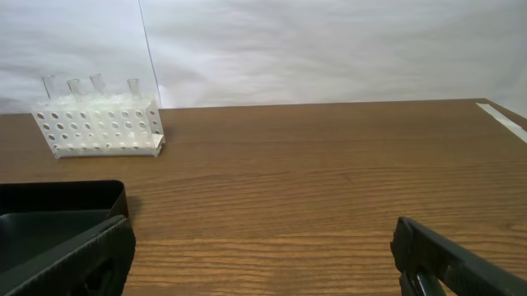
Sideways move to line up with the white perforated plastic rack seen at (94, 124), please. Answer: left 0.29 m
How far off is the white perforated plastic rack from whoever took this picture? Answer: 0.43 m
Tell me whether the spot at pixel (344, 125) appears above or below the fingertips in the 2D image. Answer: above
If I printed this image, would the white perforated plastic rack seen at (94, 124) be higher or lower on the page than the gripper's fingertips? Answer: higher
